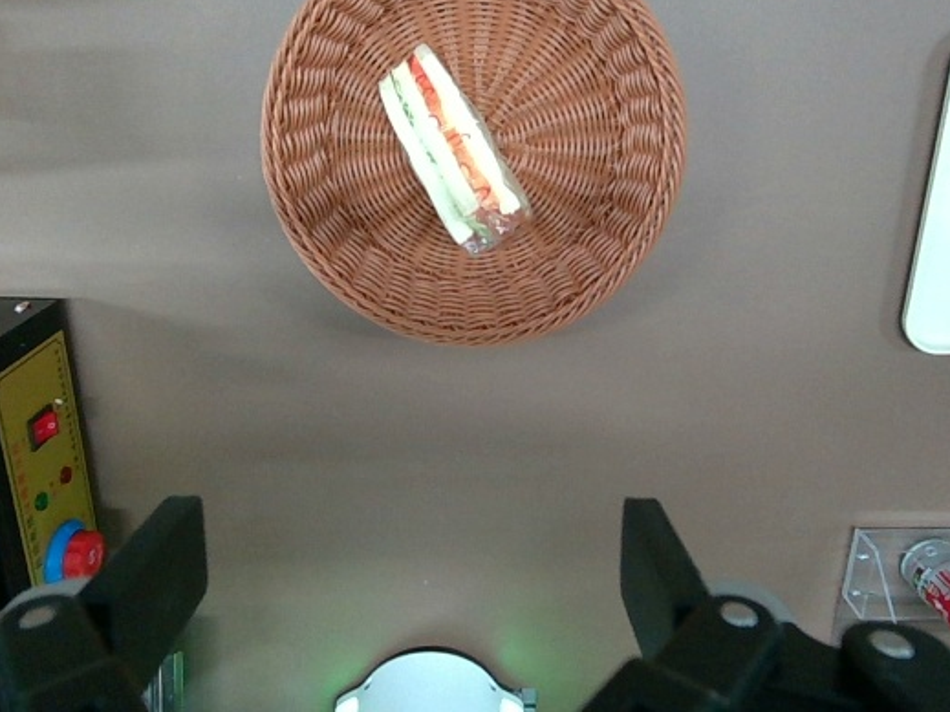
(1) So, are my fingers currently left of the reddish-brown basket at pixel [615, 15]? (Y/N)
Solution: Y
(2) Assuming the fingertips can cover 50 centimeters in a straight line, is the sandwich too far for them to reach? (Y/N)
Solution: N
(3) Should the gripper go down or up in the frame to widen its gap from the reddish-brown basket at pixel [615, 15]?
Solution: down
